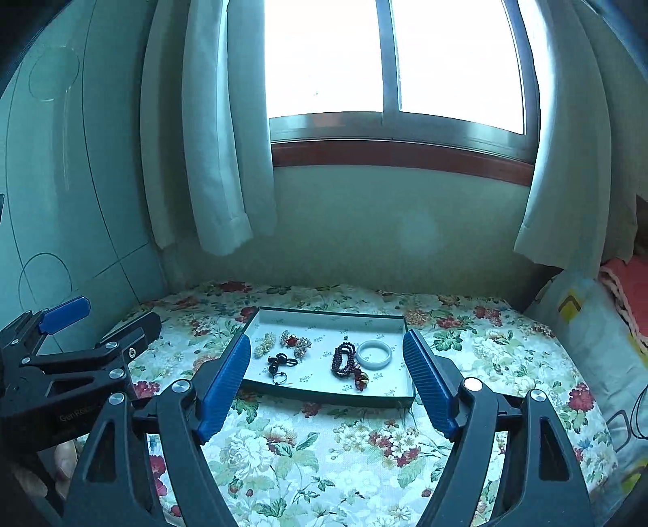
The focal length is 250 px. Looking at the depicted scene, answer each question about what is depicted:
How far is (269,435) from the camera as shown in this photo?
306 millimetres

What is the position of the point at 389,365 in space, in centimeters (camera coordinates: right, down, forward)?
(11.6, 17.6, 43.0)

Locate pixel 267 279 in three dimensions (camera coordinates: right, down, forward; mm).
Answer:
(-187, 24, 768)

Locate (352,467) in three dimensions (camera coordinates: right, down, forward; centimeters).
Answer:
(3.5, 26.5, 25.8)

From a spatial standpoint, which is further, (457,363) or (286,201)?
(286,201)

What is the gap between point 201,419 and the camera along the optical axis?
0.214 ft

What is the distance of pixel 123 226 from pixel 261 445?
77.7cm

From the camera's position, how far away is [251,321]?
1.708 ft

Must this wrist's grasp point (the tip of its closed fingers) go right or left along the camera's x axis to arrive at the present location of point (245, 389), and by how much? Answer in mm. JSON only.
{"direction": "left", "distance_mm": 144}

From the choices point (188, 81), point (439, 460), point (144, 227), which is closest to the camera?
point (439, 460)

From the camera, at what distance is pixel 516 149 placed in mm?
597

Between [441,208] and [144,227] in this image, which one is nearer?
[441,208]

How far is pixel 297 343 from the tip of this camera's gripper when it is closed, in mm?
383

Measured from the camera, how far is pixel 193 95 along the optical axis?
39.7 cm

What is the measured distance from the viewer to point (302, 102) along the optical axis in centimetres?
69.0

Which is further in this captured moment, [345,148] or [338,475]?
[345,148]

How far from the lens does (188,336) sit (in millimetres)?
505

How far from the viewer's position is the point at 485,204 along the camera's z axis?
608mm

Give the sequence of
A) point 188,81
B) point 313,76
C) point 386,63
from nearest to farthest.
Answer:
point 188,81, point 386,63, point 313,76

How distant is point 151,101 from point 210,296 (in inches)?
25.31

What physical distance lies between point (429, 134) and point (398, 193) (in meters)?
0.246

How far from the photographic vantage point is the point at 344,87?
64.5 cm

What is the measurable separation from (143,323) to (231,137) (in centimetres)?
54.5

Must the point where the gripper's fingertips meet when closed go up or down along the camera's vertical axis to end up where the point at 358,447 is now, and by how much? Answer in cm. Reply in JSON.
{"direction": "down", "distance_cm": 21.4}

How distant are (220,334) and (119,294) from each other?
45.6 cm

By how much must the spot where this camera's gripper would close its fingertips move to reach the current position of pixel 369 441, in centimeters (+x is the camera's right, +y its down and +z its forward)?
(6.0, 20.9, 16.6)

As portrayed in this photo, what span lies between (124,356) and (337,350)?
0.406 m
